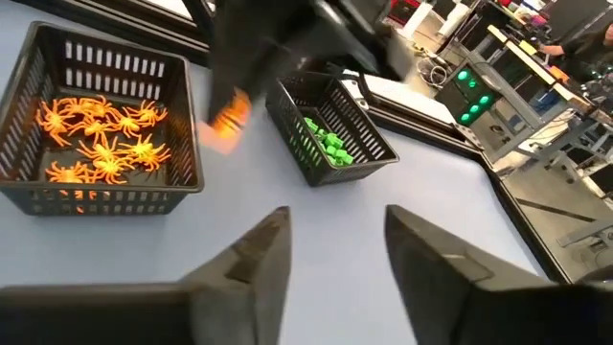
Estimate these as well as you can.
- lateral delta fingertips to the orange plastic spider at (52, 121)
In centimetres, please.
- Left by 19.6 cm.
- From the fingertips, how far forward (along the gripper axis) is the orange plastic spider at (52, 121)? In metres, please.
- 0.127 m.
